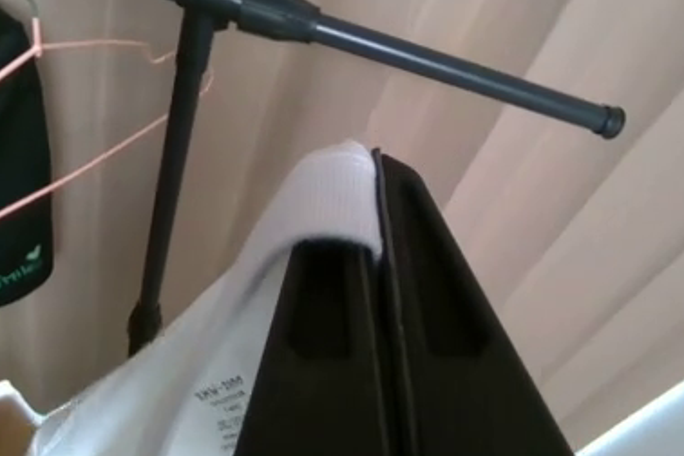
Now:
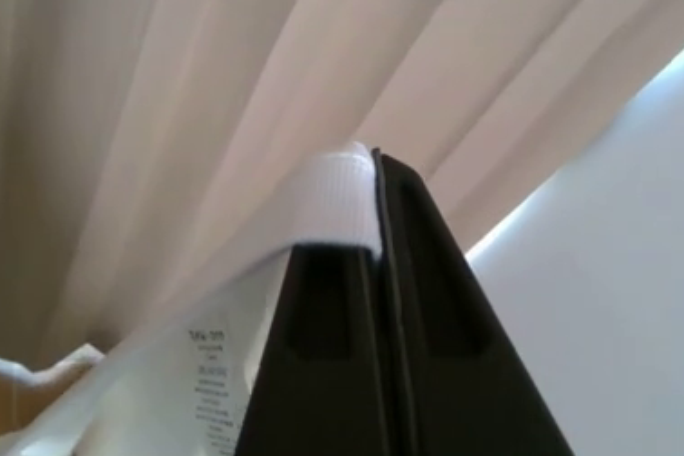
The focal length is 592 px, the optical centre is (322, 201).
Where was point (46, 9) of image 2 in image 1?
[284, 124]
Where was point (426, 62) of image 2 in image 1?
[613, 192]
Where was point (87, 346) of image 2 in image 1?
hidden
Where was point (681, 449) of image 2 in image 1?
out of view
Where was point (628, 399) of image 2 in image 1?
out of view
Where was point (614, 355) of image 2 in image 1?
out of view
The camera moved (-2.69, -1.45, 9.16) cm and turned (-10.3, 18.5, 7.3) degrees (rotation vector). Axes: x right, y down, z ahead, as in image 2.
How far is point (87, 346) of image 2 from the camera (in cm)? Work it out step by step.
Same point in image 1: hidden, so can't triangulate
Estimated depth ~ 121.4 cm
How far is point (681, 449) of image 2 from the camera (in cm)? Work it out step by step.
Same point in image 1: out of view, so can't triangulate
Estimated depth ~ 86.9 cm
